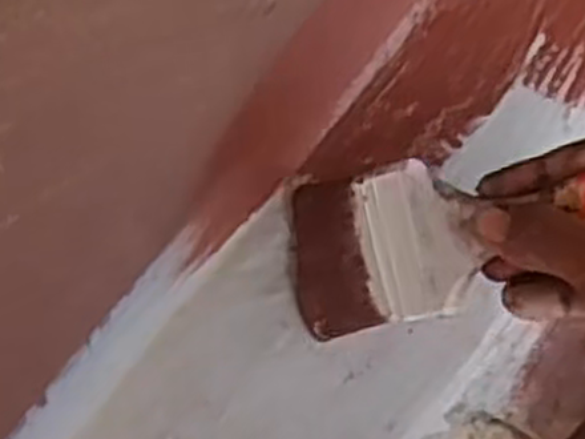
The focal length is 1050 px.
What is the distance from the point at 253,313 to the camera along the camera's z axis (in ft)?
1.819

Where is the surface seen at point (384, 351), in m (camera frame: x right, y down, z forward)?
(0.047, 0.069, 0.557)

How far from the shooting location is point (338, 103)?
56.6 centimetres

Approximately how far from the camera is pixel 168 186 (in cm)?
43.3

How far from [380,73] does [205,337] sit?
0.556ft

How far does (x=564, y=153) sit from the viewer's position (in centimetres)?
45.2

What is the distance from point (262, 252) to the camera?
0.558 meters

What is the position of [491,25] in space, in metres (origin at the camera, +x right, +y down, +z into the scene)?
(0.105, -0.103, 0.570)

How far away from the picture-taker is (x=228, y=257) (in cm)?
55.7

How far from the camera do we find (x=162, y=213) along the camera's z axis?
1.482ft

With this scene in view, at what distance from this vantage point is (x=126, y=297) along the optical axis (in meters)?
0.484

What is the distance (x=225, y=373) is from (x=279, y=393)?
0.099 feet

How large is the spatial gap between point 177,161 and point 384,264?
0.466 ft

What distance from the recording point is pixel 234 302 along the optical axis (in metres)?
0.555

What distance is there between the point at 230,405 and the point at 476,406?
16.0 cm

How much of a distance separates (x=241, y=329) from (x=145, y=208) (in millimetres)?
143

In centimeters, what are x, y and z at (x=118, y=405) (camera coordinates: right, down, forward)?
(-9.3, 9.9, 55.3)

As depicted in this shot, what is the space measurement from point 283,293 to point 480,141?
0.131m
